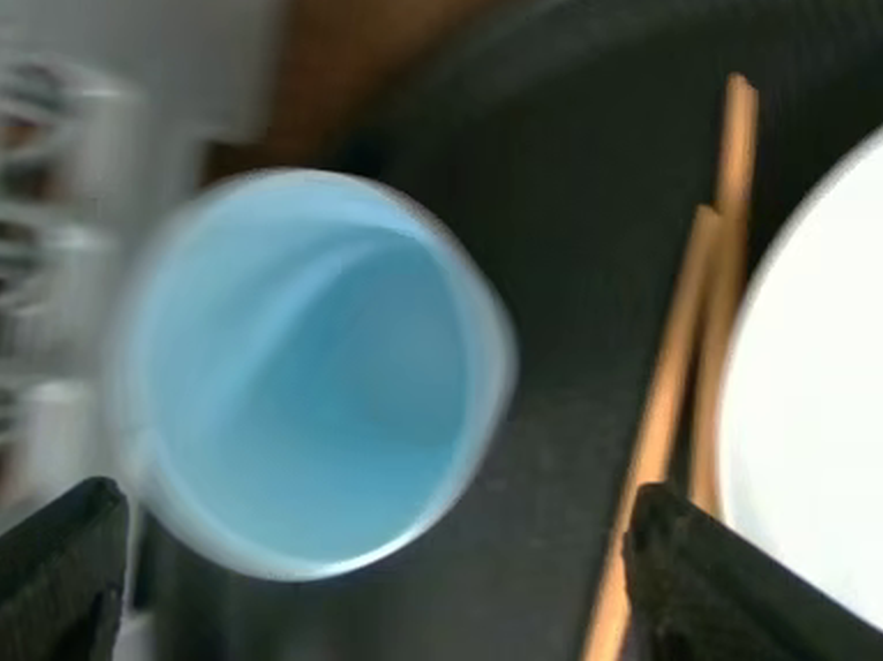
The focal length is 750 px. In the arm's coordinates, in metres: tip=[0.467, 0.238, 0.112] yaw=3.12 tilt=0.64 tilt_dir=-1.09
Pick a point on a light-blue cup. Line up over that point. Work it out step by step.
Light-blue cup: pixel (312, 374)
Spot straight below the gripper: (523, 421)
Error right in the image ≈ -0.043 m
Error up in the image ≈ 0.013 m
Image right, in the arm's axes = (cos(yaw), sin(yaw)) = (cos(3.12), sin(3.12)) = (-1.000, 0.022)
Image up, in the arm's axes = (-sin(yaw), cos(yaw)) = (-0.022, -1.000)
Move = error right * image right + error up * image up = -0.043 * (-1.000, 0.022) + 0.013 * (-0.022, -1.000) = (0.043, -0.014) m
New position = tip + move = (0.467, 0.238) + (0.043, -0.014) = (0.510, 0.224) m
Length of the move = sqrt(0.043^2 + (-0.014)^2) = 0.045 m
Lined up before moving (within 0.02 m)? 0.045 >= 0.02, so no
